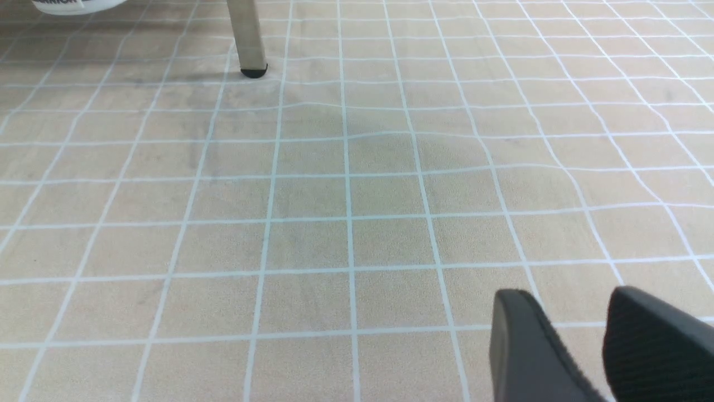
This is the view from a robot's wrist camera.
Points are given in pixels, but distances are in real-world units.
Query: Can you estimate how far point (61, 212) is from point (638, 128)? Reply in plain English.
Result: As the crow flies, point (638, 128) to point (61, 212) is 40.0 centimetres.
Query: am i right that point (638, 128) is further from camera than point (627, 302)
Reply YES or NO.
Result: YES
Query: Which is nearest the camera out of point (170, 67) and point (61, 212)? Reply in plain English.
Result: Weighing point (170, 67) against point (61, 212) for camera distance, the nearer is point (61, 212).
Query: Which one is closer to the lens, point (232, 168) or point (361, 248), in this image? Reply in plain English.
Result: Checking point (232, 168) against point (361, 248), the one with less depth is point (361, 248).
Query: What's the camera depth reading for point (676, 291)? Reply in plain English.
Result: The range from the camera to point (676, 291) is 27.0 centimetres.
Query: what's the real distance point (170, 67) to point (627, 302)
Reply in plain English.
Result: Taking depth into account, point (170, 67) and point (627, 302) are 42.6 centimetres apart.
Query: Checking: how far is point (232, 168) from point (361, 248)? Reply in plain English.
Result: Going straight from point (232, 168) to point (361, 248) covers 11.4 centimetres.
